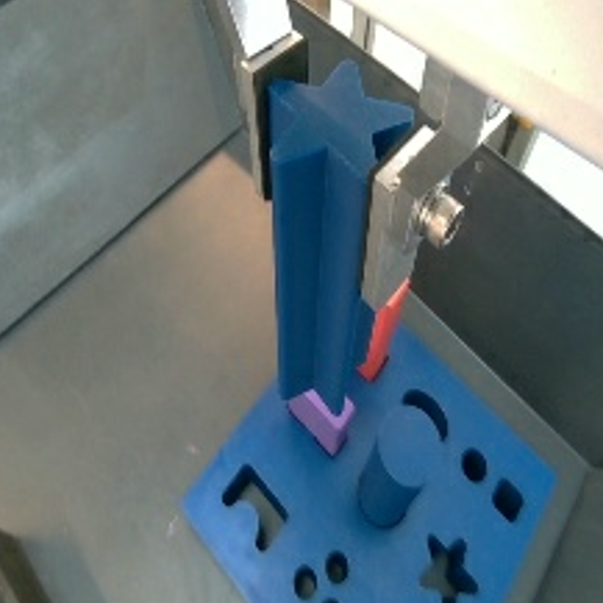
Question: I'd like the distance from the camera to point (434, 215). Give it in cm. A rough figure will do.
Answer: 10

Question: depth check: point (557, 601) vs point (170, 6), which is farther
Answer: point (170, 6)

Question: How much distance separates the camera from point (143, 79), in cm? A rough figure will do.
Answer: 53

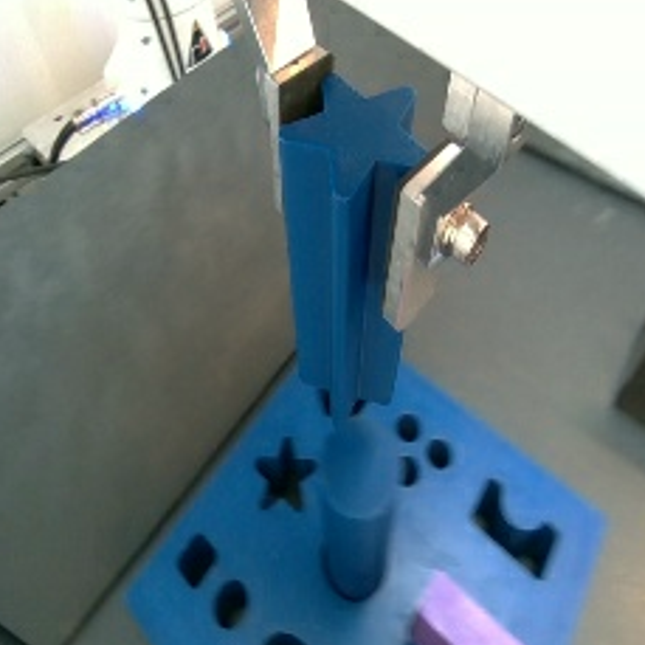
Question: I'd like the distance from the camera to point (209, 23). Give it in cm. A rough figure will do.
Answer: 51

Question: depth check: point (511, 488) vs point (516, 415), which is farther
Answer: point (516, 415)

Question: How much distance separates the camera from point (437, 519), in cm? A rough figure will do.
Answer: 30

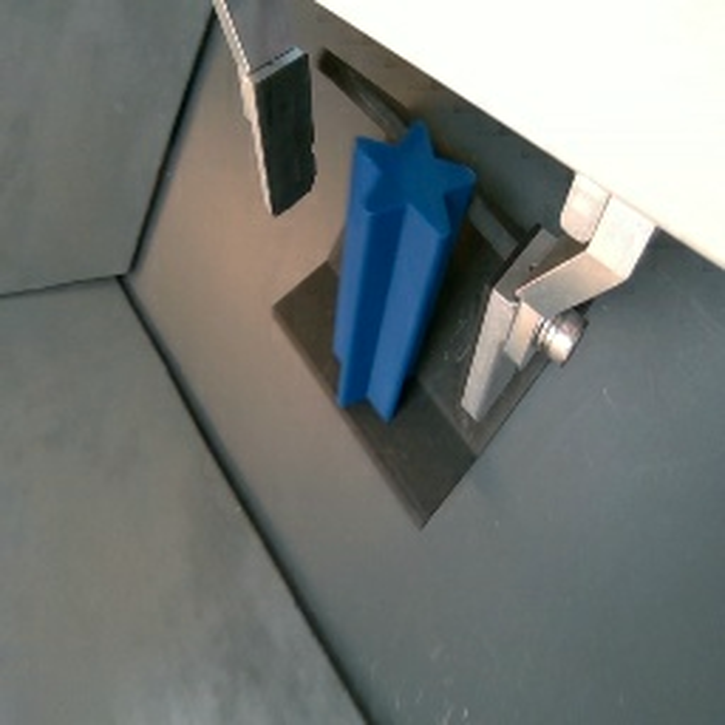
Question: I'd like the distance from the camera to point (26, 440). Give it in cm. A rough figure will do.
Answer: 33

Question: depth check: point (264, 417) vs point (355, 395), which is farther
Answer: point (264, 417)

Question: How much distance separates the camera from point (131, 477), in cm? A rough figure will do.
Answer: 32

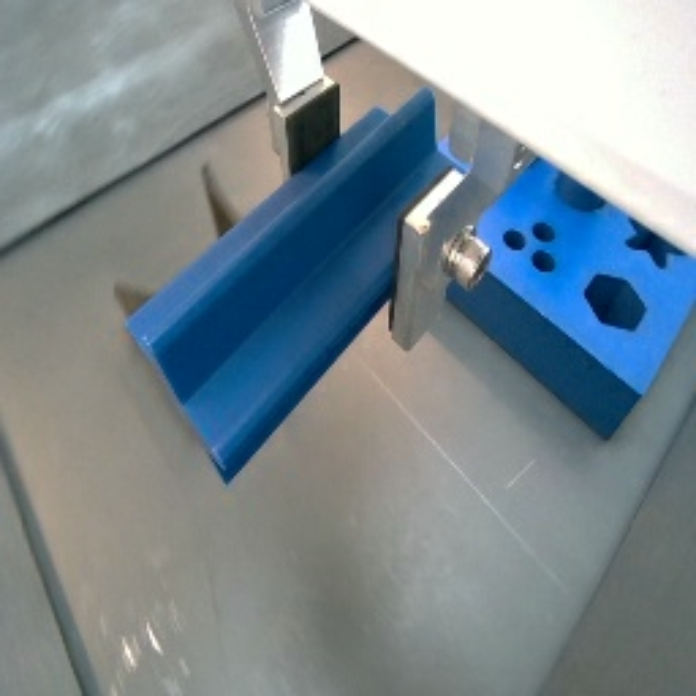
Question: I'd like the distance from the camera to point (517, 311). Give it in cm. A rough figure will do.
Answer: 33

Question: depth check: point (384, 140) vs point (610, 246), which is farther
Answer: point (610, 246)

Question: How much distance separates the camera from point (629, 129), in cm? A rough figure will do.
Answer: 6

